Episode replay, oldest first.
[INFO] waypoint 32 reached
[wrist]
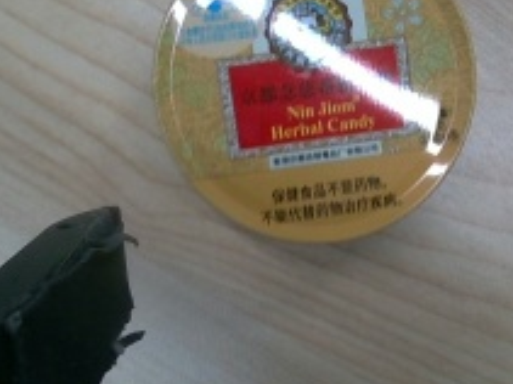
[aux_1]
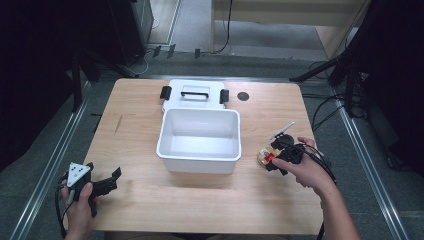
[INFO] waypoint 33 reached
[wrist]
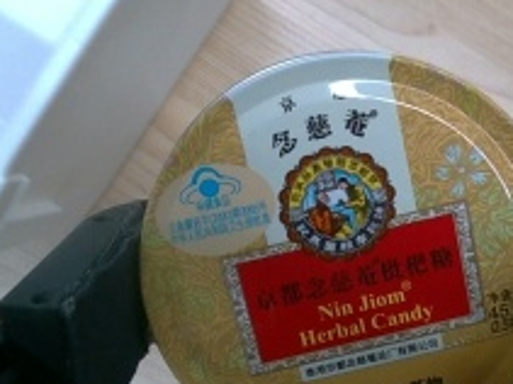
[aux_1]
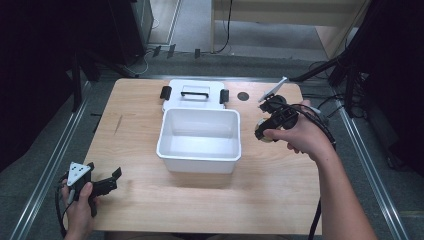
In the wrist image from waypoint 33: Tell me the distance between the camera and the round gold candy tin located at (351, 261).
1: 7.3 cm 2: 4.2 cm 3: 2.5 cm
1
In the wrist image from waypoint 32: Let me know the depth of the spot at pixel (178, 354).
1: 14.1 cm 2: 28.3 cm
1
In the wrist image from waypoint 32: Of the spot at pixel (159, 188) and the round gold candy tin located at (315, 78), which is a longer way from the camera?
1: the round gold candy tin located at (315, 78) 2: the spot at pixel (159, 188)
2
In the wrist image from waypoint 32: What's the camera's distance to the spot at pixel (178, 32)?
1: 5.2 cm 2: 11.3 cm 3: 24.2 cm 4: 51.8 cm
2
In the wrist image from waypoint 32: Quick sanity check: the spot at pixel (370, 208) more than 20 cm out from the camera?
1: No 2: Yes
1
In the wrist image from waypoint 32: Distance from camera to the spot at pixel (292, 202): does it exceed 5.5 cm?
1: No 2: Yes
2
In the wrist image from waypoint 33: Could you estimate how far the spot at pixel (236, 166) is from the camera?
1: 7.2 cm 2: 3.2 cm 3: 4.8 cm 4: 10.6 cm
1
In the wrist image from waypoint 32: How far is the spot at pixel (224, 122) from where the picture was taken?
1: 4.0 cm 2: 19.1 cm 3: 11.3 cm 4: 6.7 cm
3
